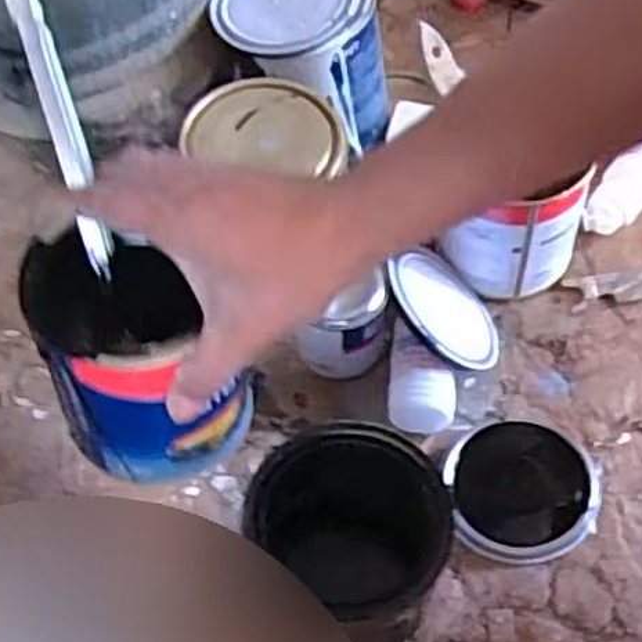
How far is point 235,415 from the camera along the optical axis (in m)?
0.500

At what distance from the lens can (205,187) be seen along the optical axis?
16.50 inches

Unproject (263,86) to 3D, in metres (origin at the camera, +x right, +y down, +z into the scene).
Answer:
(-0.038, -0.155, 0.602)

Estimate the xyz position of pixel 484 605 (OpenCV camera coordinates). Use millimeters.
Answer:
(104, 180, 547)

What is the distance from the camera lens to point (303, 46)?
0.617m

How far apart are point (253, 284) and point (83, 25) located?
263 millimetres

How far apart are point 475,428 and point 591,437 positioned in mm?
79

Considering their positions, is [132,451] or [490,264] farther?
[490,264]

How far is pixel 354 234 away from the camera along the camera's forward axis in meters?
0.405

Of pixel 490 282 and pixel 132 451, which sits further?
pixel 490 282

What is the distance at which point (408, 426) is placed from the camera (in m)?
0.599

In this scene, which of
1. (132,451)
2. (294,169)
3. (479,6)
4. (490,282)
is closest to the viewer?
(132,451)

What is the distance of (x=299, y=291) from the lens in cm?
41.1

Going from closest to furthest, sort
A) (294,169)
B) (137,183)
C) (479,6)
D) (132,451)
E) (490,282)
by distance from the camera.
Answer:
(137,183)
(132,451)
(294,169)
(490,282)
(479,6)

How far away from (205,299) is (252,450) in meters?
0.223

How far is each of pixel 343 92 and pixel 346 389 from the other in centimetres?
21.7

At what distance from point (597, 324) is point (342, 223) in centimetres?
31.0

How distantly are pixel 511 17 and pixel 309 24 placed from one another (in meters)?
0.267

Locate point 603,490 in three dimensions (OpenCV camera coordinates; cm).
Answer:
(18.7, 11.2, 57.5)

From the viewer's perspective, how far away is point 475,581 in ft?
1.820

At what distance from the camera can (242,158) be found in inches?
22.86

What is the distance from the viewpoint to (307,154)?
58.8 centimetres

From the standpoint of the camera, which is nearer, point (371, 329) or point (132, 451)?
point (132, 451)
